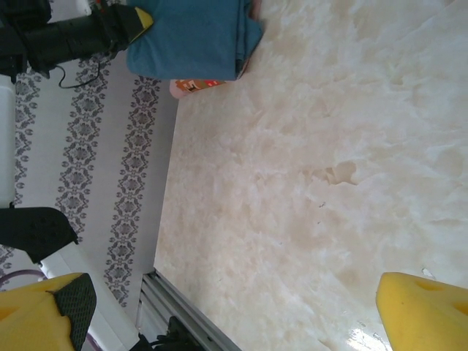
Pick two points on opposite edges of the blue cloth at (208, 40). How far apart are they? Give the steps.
Physical size ~ 21.5 cm
Opposite edges: (137, 40), (259, 40)
Size in the image = 259 - 137 = 122 px
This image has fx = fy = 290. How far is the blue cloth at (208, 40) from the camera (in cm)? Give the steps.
Distance = focal length * physical size / size in the image = 290 * 21.5 / 122 = 51.1 cm
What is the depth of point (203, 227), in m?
0.567
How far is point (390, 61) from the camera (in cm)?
29.8
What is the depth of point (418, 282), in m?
0.082
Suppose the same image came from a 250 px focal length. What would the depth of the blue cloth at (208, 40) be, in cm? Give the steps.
Distance = focal length * physical size / size in the image = 250 * 21.5 / 122 = 44.1 cm
